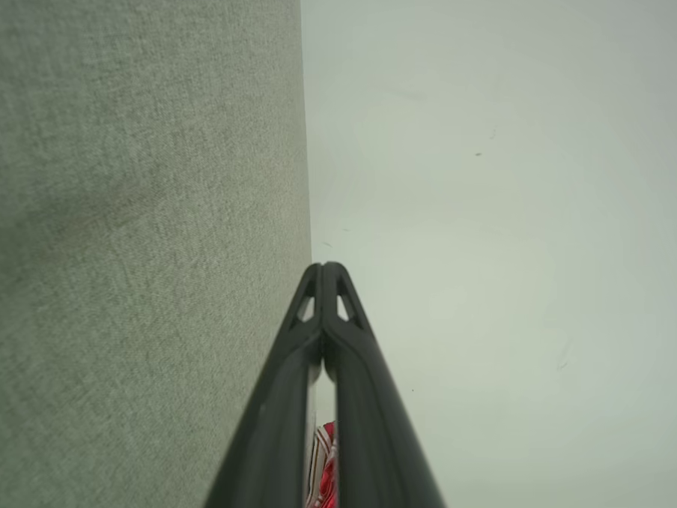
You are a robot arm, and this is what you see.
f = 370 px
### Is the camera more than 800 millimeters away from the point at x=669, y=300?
No

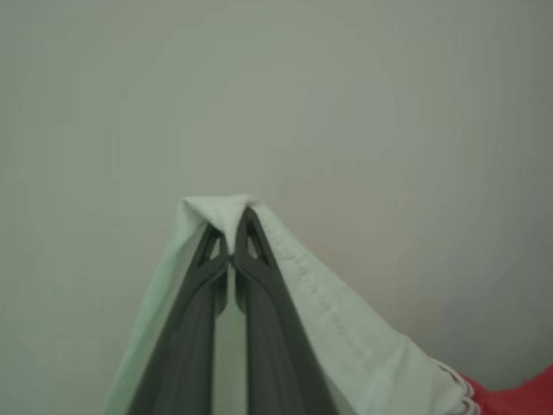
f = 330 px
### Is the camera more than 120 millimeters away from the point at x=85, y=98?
Yes

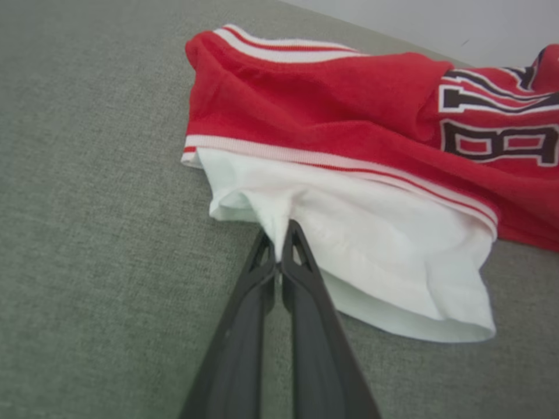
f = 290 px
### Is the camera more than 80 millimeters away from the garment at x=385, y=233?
Yes

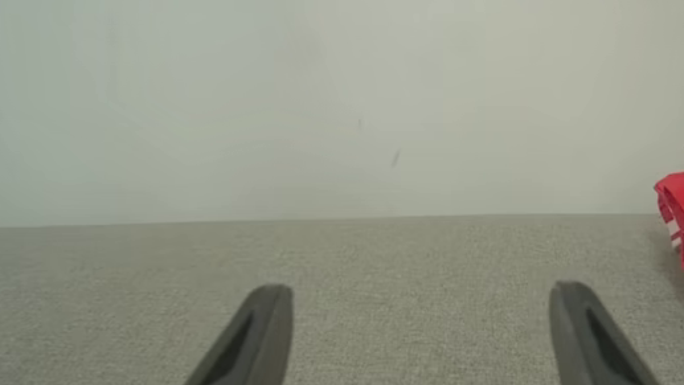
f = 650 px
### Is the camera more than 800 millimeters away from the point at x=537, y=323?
No

